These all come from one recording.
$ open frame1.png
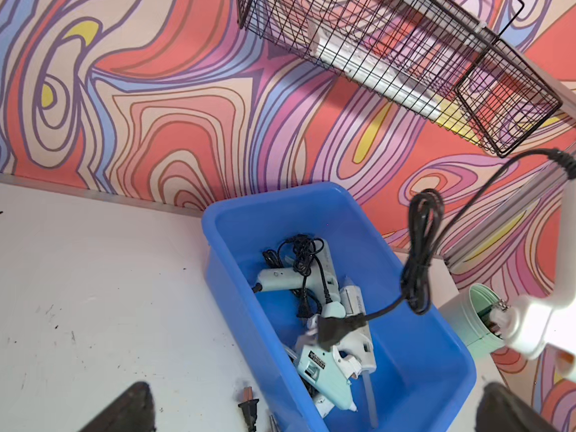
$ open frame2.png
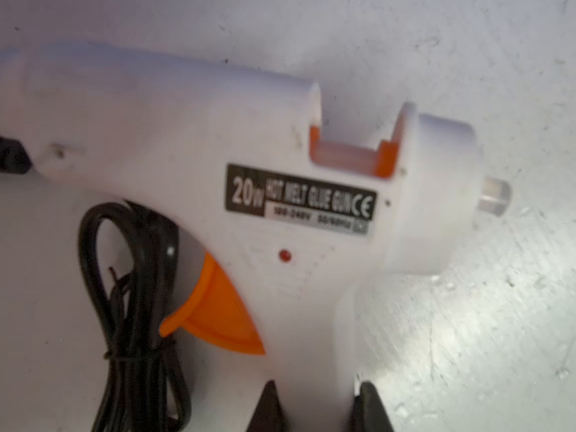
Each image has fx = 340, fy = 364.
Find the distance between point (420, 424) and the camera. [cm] 11.6
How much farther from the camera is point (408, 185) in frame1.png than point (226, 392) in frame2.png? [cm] 59.2
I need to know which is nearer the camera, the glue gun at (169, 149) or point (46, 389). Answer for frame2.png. glue gun at (169, 149)
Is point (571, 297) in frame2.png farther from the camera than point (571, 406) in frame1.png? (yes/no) No
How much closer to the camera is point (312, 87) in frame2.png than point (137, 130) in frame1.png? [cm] 46.4
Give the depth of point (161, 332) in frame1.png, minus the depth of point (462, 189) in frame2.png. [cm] 41.4
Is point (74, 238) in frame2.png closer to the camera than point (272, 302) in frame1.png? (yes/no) Yes
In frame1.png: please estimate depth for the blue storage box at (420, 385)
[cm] 57.0
